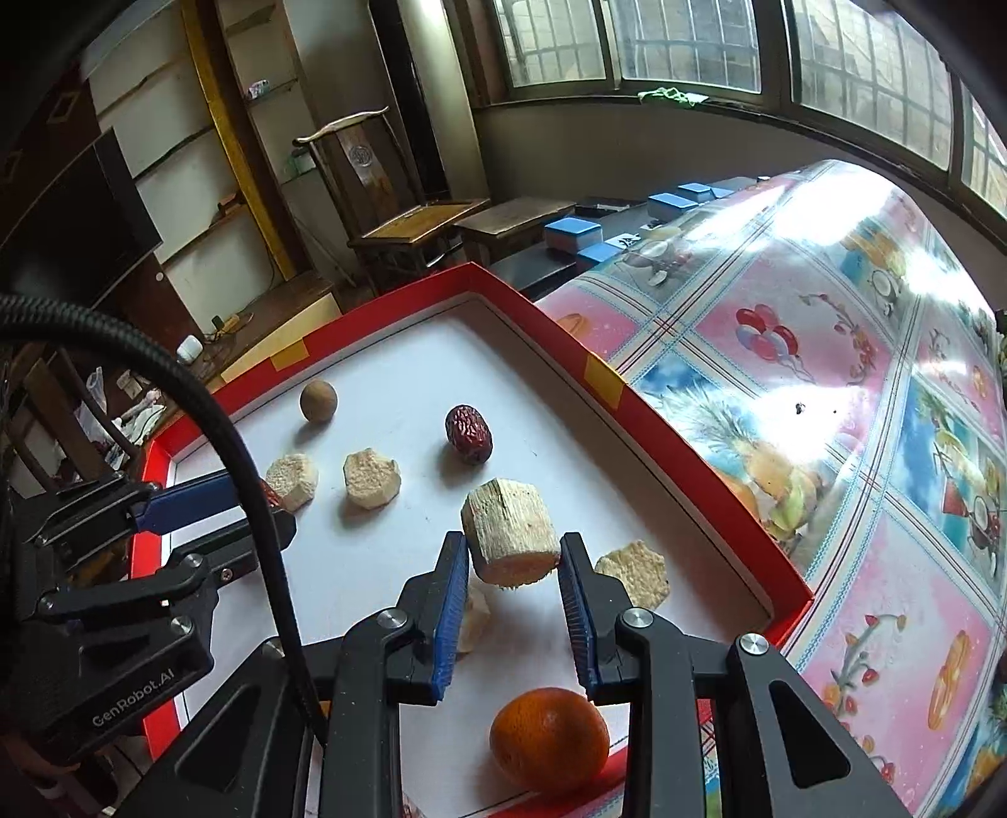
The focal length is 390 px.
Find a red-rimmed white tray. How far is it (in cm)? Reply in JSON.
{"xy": [456, 336], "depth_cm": 22.9}
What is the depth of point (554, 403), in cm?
18.7
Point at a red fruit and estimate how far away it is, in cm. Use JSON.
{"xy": [466, 430], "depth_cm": 16.2}
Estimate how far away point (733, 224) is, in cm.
22.4
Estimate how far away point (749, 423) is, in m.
0.171
